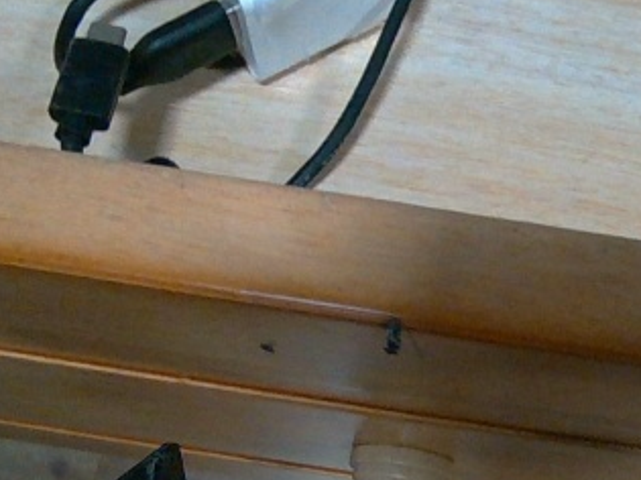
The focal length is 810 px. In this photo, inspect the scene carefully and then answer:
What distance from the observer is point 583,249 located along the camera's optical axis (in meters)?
0.08

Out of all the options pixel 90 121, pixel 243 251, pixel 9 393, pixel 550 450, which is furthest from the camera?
pixel 90 121

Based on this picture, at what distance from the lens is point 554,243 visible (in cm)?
8.2

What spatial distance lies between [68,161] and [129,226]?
1.1 cm

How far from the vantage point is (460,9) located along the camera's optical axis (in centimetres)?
21.9

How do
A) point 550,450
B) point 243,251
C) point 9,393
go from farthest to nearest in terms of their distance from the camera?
point 9,393, point 550,450, point 243,251

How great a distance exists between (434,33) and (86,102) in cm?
9.1

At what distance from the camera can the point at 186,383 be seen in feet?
0.37

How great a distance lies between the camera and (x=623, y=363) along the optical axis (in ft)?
0.26

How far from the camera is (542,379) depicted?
0.09 meters

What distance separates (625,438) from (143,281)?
0.205ft

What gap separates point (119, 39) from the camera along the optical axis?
0.21m

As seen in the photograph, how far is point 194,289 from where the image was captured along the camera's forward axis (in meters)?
0.08

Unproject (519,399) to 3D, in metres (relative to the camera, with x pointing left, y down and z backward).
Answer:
(-0.023, 0.019, -0.092)

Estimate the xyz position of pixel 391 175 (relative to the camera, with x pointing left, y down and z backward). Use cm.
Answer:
(-1.8, -1.6, -19.9)

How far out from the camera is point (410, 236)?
83 millimetres

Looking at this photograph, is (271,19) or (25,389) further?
(271,19)

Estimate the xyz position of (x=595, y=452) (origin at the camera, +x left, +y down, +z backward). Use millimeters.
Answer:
(-38, 30, -108)

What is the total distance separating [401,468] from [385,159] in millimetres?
99

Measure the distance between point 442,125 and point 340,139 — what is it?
2.7 centimetres

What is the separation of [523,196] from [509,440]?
9.5 centimetres

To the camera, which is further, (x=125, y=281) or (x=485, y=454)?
(x=485, y=454)

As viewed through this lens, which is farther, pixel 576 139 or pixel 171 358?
pixel 576 139
